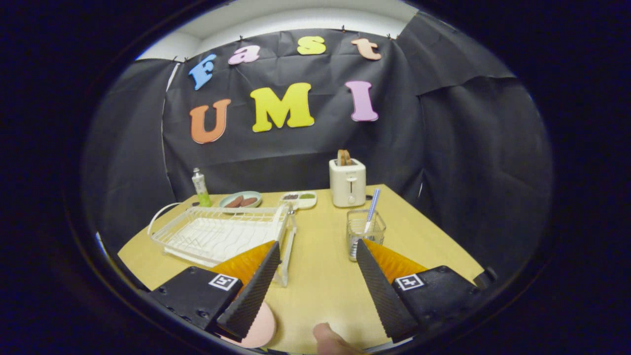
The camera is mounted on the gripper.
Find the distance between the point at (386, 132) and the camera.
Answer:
84.6 centimetres
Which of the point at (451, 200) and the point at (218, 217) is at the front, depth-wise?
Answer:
the point at (218, 217)
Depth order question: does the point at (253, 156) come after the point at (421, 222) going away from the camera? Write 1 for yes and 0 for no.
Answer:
1
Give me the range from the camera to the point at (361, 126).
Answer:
83.1 centimetres
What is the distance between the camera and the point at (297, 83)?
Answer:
73.5 centimetres
